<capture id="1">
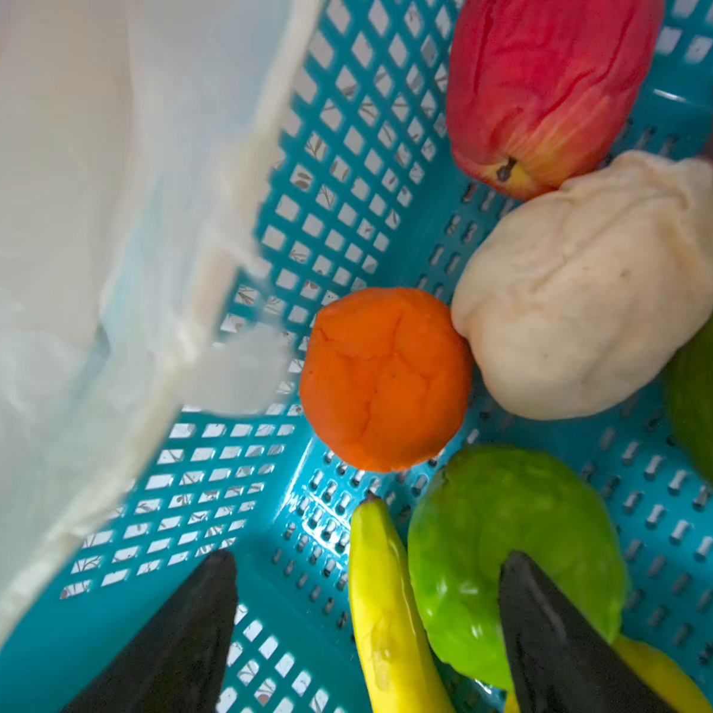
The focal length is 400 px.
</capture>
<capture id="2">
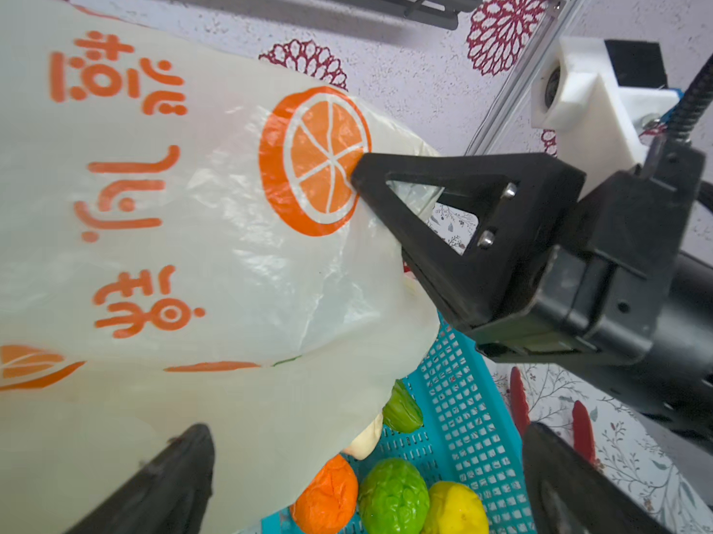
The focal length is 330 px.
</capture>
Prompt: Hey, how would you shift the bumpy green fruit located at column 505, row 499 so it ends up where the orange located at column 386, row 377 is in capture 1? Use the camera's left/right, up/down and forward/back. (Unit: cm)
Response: left: 3.5 cm, then up: 3.3 cm, then forward: 2.3 cm

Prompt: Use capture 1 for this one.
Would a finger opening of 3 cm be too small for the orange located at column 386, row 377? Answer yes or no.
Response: yes

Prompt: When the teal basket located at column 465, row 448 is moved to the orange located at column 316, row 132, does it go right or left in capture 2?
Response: left

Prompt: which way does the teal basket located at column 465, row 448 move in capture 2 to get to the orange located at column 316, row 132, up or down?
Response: up

